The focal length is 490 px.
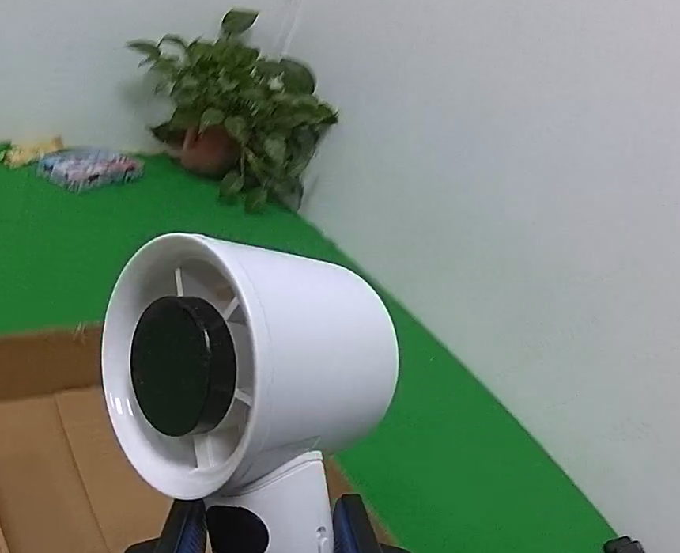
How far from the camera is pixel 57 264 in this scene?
22.88 inches

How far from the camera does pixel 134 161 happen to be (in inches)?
37.76

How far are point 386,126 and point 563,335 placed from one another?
1.708 feet

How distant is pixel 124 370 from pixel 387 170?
881 mm

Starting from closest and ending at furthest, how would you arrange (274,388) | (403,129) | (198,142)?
(274,388) → (403,129) → (198,142)

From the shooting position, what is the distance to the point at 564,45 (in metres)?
0.652

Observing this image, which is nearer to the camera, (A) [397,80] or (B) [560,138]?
(B) [560,138]

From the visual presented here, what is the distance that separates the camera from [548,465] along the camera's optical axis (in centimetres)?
63.1

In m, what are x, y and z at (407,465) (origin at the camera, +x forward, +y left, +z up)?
(0.510, -0.080, -0.208)

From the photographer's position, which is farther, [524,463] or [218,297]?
[524,463]

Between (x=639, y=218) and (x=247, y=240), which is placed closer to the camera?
(x=639, y=218)

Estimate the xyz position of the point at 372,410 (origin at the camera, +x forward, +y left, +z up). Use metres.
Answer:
(0.110, -0.008, -0.031)

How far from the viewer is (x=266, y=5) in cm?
113.3

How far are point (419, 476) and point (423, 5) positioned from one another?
0.848 meters

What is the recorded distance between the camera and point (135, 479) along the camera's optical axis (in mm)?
342

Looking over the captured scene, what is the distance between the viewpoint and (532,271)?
2.348ft

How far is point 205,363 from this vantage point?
0.082 metres

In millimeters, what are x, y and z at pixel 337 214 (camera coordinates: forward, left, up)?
(1049, 4, 134)

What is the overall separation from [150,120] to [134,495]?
3.392 ft

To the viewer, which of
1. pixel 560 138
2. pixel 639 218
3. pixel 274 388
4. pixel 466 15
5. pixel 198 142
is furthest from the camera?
pixel 198 142

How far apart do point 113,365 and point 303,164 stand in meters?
1.024

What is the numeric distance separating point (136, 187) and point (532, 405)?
836 mm

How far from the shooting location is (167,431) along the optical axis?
88mm
